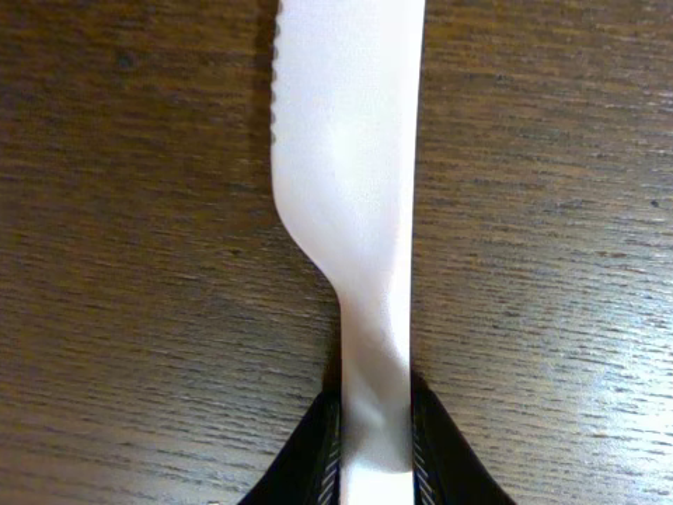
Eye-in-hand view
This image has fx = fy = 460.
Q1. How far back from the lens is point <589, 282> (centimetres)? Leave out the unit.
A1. 7.8

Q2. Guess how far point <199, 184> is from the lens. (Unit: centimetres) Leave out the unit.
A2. 7.9

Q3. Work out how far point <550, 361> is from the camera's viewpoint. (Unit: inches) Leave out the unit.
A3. 3.4

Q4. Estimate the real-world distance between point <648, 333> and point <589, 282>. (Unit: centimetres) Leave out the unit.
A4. 1.7

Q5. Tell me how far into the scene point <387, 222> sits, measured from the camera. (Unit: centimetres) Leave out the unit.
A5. 7.6

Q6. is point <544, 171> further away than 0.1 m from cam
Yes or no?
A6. No

